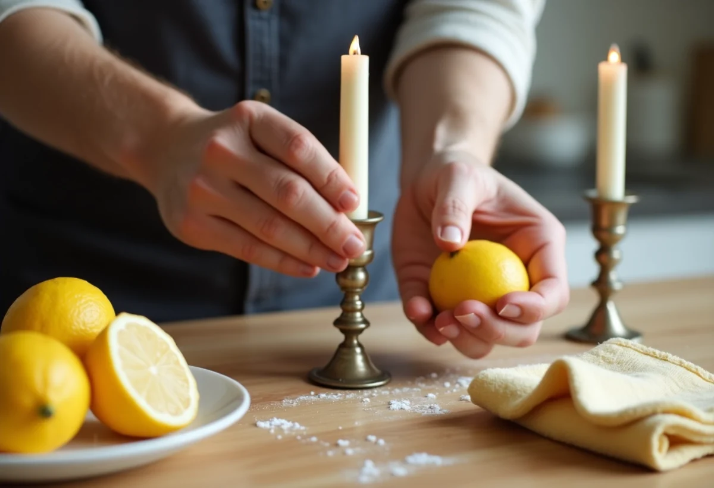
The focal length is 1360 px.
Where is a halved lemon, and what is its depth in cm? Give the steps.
Pixel: (140, 380)
Edge pixels: (109, 324), (169, 431)
Apparent size = √((169 − 109)² + (431 − 324)²) = 123 px
True size ≈ 6.9 cm
Distance = focal length × true size / apparent size = 1360 × 6.9 / 123 = 76.3 cm
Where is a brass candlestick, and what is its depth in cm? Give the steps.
Pixel: (353, 323)
Edge pixels: (346, 387), (370, 210)
Apparent size = √((370 − 346)² + (387 − 210)²) = 179 px
True size ≈ 12.3 cm
Distance = focal length × true size / apparent size = 1360 × 12.3 / 179 = 93.5 cm
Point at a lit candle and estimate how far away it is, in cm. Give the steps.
Pixel: (354, 123)
Edge pixels: (354, 35), (359, 218)
Apparent size = √((359 − 354)² + (218 − 35)²) = 183 px
True size ≈ 12.3 cm
Distance = focal length × true size / apparent size = 1360 × 12.3 / 183 = 91.4 cm
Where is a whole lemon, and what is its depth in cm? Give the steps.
Pixel: (476, 274)
Edge pixels: (429, 284), (524, 265)
Apparent size = √((524 − 429)² + (284 − 265)²) = 97 px
True size ≈ 6.7 cm
Distance = focal length × true size / apparent size = 1360 × 6.7 / 97 = 93.9 cm
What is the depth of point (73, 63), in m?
1.068
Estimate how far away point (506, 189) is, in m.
1.018
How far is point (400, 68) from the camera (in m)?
1.252
